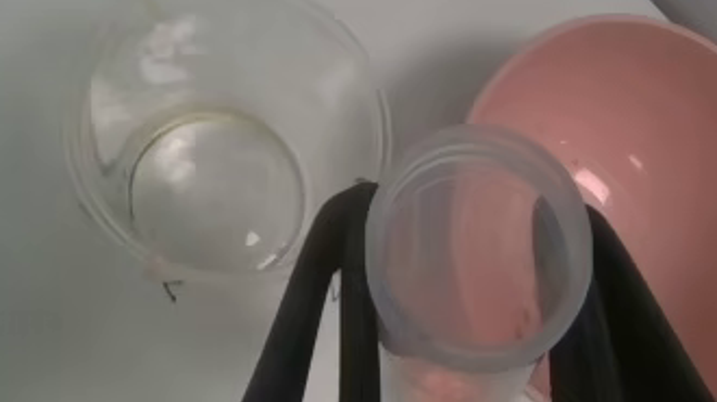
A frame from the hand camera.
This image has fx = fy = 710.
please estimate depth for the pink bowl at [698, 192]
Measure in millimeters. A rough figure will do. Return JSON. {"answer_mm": 287}
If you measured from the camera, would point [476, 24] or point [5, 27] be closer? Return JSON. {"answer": "point [5, 27]"}
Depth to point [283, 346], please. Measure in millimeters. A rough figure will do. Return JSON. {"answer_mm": 92}
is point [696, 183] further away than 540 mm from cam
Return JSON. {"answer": false}
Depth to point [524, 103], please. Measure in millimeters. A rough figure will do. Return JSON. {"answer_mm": 269}
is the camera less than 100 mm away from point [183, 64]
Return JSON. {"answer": false}
